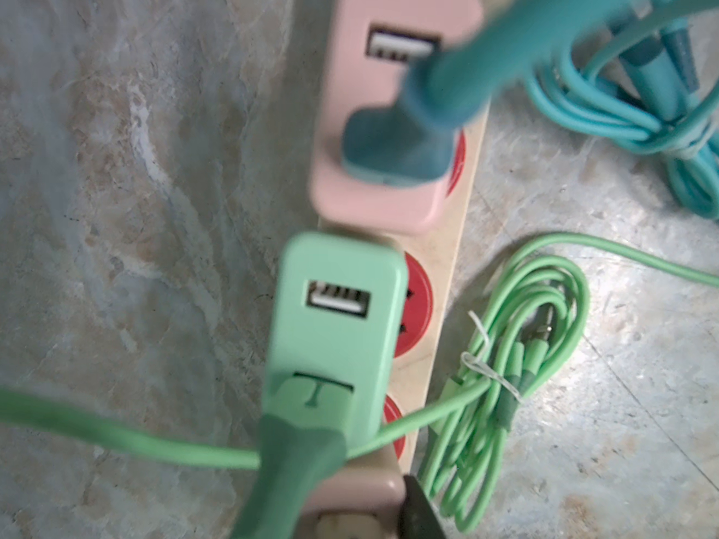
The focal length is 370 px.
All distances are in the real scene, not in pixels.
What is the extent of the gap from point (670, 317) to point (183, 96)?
204mm

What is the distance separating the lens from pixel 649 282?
0.15 m

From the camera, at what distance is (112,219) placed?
0.475 feet

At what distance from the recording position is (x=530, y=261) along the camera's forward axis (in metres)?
0.14

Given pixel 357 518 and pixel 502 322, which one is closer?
pixel 357 518

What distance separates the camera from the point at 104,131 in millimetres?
140

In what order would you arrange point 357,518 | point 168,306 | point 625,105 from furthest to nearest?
point 168,306 → point 625,105 → point 357,518

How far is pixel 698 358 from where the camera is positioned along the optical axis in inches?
5.99

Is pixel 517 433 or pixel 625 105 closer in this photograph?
pixel 625 105

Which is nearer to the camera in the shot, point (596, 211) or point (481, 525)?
point (596, 211)

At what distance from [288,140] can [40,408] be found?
0.15 meters

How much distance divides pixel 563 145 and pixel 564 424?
0.11 metres

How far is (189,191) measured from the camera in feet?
0.47

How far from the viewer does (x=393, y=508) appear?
0.08m

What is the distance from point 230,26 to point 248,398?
13.7 centimetres

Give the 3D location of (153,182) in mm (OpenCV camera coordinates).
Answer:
(-82, -32, 142)

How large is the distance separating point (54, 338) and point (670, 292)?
0.833 feet

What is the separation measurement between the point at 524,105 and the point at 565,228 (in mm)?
45

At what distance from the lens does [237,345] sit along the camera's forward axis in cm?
15.2

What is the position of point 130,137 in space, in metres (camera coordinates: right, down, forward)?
(-0.089, -0.048, 0.140)

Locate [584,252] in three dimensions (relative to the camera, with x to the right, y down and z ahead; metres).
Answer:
(0.086, -0.006, 0.146)

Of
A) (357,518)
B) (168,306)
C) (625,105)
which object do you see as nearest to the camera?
(357,518)

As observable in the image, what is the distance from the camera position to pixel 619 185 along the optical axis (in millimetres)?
141
